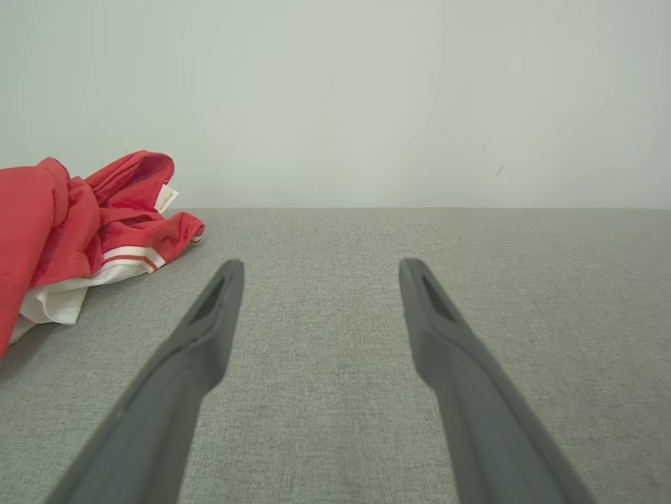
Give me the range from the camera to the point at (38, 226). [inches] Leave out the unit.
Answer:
10.3
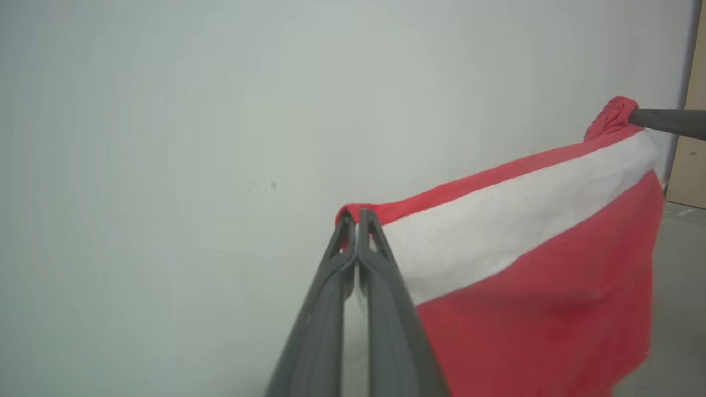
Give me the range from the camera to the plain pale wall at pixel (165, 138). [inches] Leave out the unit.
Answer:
13.3
